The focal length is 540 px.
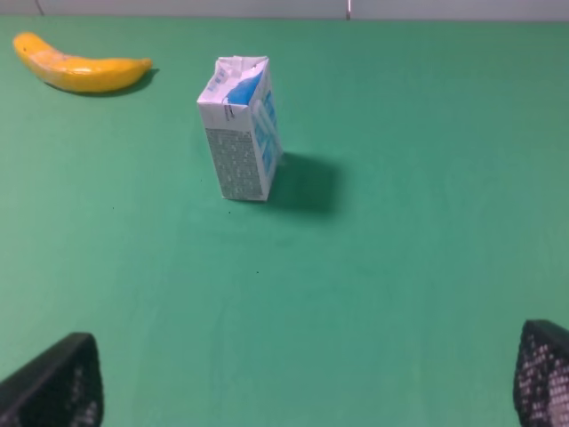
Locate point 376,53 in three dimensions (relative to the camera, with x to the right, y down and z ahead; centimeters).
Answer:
(10.3, -18.5, 62.6)

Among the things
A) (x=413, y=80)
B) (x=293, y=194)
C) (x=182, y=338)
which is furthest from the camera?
(x=413, y=80)

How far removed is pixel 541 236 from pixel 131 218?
34.8cm

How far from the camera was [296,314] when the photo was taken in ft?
1.346

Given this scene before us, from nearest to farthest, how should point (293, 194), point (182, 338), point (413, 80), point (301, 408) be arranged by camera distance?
point (301, 408) < point (182, 338) < point (293, 194) < point (413, 80)

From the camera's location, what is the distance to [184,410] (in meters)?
0.368

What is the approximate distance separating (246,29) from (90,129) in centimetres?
23.6

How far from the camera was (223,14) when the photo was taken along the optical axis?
2.292 ft

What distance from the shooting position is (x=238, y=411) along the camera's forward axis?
36.5cm

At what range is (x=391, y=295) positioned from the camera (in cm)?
41.5

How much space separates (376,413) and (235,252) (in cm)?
17.1

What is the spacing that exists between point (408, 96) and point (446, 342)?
284 millimetres

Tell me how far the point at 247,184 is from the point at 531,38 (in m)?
0.392

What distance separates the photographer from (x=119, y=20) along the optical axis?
0.712m

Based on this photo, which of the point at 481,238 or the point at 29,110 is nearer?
the point at 481,238

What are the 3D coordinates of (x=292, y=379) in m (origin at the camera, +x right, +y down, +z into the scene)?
(0.004, 0.114, 0.377)

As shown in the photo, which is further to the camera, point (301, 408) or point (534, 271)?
point (534, 271)

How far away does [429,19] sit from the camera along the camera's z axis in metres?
0.663

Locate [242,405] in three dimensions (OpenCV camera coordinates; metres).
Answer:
(-0.030, 0.129, 0.368)

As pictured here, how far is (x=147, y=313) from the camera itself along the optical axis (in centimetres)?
42.0

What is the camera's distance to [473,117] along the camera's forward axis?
21.33 inches

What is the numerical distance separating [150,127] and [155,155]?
0.044m

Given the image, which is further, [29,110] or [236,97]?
[29,110]
